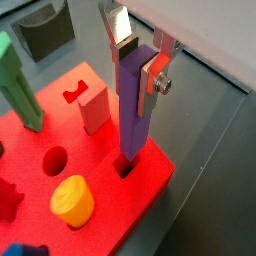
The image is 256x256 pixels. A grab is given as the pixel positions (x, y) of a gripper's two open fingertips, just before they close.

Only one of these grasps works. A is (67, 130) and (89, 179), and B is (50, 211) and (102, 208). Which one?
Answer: B

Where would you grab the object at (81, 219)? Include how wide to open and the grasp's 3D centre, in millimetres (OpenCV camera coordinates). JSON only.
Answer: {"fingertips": [[67, 245], [83, 171]], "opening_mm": 60, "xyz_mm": [-55, 64, 174]}

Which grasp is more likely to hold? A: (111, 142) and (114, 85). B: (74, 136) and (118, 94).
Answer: B

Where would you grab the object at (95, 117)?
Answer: [[73, 133], [114, 91]]

